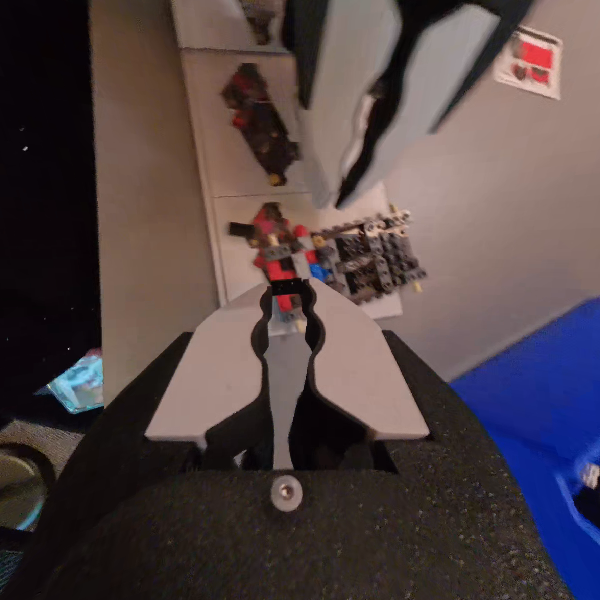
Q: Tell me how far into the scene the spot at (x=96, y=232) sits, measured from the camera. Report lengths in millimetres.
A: 171
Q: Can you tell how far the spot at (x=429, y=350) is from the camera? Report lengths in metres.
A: 0.212
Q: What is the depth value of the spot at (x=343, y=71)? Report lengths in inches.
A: 4.1
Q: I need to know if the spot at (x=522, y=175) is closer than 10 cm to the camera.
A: No
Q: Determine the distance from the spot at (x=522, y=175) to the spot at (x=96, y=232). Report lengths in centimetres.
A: 33.0
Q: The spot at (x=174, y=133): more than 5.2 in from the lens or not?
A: Yes
